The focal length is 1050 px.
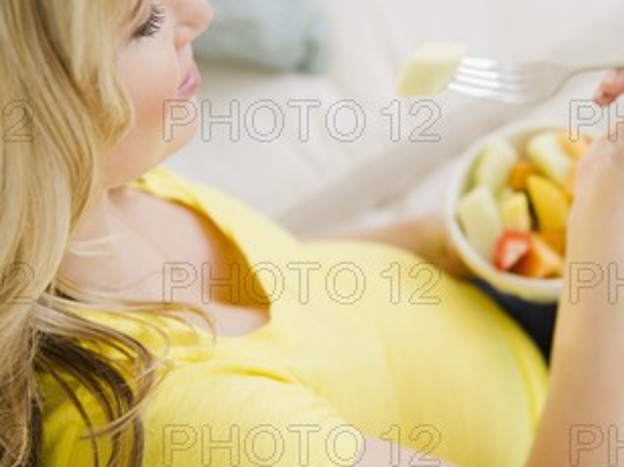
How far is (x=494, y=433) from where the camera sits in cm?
85

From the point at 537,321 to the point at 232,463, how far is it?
44 cm

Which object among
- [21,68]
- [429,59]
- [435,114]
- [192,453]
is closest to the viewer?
[21,68]

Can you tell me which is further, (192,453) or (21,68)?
(192,453)

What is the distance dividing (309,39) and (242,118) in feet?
0.38

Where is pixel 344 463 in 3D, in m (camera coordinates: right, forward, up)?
(0.02, 0.64, -0.14)

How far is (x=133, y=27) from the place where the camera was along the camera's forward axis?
23.4 inches

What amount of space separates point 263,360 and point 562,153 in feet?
1.18

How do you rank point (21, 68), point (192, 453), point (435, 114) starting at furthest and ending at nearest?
point (435, 114) → point (192, 453) → point (21, 68)

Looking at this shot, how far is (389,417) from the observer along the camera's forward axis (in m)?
0.79

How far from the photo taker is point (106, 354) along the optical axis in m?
0.66

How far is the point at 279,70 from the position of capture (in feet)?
3.75

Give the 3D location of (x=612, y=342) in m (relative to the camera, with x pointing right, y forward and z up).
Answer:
(0.22, 0.77, -0.08)

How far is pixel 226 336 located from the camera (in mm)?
743

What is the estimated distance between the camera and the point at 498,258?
877 millimetres

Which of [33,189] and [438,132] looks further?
[438,132]

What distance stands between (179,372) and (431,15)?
628 mm

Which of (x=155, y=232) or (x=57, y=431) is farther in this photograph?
(x=155, y=232)

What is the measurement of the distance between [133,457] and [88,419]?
0.13ft

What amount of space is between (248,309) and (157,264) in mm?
74

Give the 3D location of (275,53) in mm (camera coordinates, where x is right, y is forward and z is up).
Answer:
(-39, 1112, 191)

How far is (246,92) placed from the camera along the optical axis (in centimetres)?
113

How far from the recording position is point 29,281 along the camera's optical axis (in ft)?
1.94
